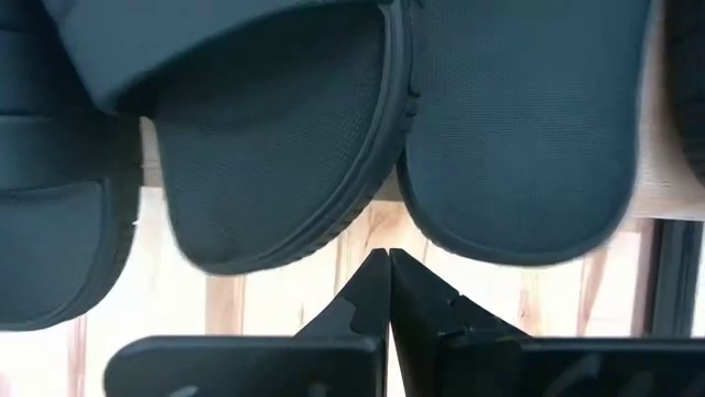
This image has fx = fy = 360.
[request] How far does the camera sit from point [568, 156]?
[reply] 0.108 metres
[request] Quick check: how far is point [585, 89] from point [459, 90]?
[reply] 0.037 metres
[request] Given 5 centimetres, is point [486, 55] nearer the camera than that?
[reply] no
